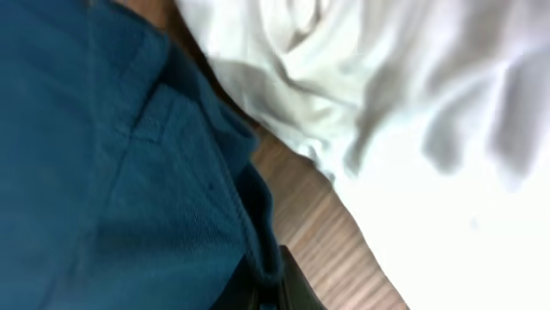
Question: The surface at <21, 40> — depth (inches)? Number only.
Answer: 6.2

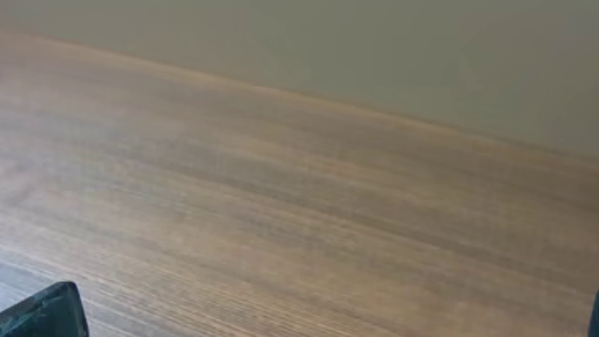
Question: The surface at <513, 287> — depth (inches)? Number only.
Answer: 15.0

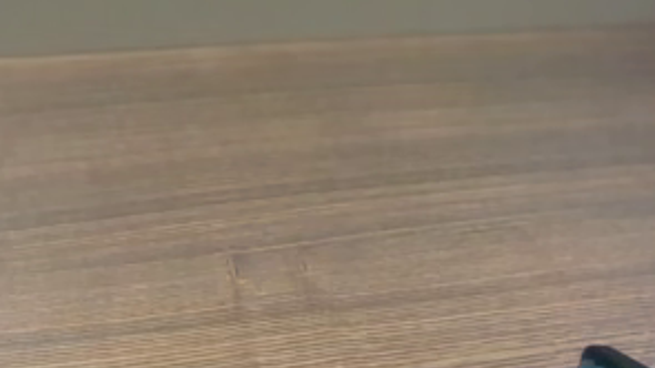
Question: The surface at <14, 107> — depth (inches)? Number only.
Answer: 19.4

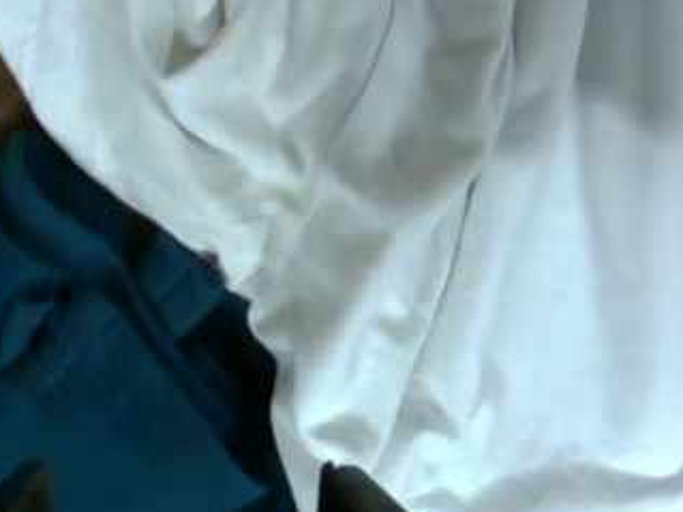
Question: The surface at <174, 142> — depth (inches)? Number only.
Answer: 6.5

